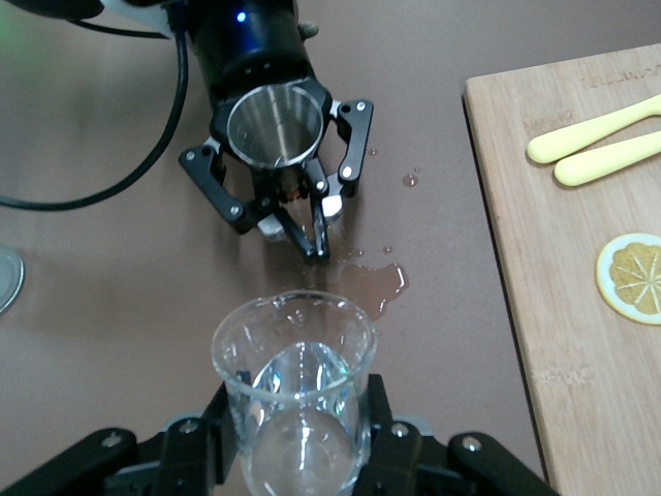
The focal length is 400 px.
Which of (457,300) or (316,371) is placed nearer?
(316,371)

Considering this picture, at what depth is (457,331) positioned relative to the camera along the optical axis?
0.280m

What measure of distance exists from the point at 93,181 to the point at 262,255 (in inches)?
7.71

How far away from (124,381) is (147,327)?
4.4cm

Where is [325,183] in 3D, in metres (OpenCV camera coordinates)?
(-0.004, -0.036, 0.217)

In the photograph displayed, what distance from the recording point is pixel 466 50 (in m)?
0.354

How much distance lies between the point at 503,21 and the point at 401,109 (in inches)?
4.99

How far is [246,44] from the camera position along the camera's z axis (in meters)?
0.207

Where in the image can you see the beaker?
(297, 372)

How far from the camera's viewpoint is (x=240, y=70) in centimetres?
21.0

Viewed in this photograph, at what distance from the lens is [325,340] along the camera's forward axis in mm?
167

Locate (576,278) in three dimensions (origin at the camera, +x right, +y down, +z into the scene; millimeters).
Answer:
(160, 19, 260)

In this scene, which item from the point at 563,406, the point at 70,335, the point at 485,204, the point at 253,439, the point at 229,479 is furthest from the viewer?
the point at 70,335

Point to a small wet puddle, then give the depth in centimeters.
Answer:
(370, 284), 30.1 centimeters

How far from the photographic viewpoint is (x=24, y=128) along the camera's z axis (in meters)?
0.421

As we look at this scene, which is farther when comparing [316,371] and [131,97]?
[131,97]

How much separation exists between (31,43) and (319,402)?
1.876ft

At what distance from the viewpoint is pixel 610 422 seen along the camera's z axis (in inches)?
9.14

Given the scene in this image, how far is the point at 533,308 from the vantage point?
0.851ft
